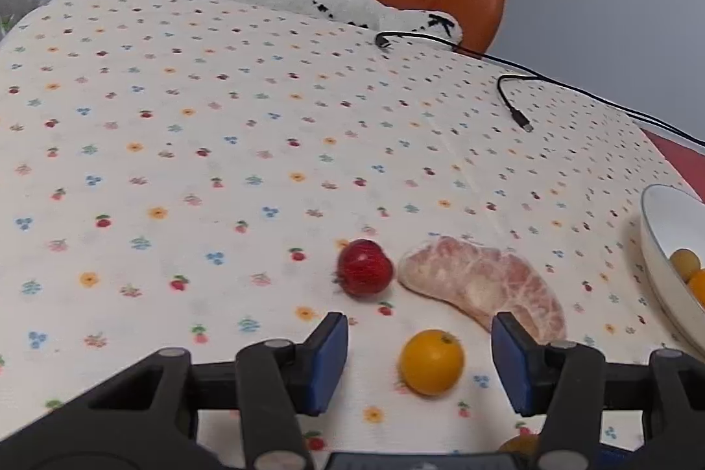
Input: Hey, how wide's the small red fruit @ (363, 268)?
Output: around 2.3 cm
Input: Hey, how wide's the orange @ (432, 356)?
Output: around 2.4 cm
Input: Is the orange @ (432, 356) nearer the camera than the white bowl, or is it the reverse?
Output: the orange
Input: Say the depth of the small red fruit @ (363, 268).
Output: around 19.5 cm
